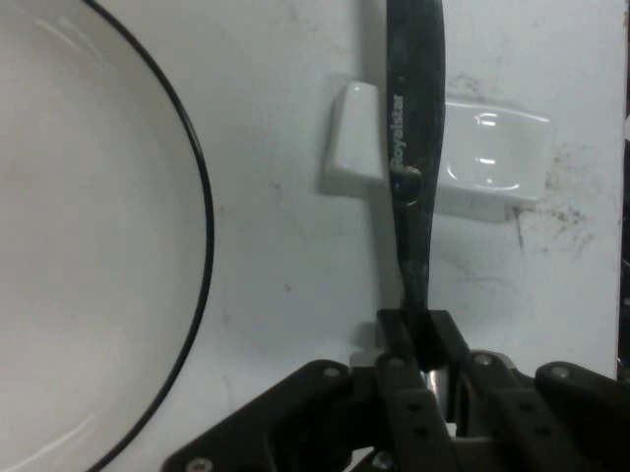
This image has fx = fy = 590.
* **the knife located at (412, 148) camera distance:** 0.188m
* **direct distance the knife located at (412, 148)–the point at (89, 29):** 0.115m
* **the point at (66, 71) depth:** 0.202m
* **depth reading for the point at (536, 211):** 0.219m
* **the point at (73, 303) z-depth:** 0.204m
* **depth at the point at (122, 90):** 0.204m
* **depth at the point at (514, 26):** 0.218m
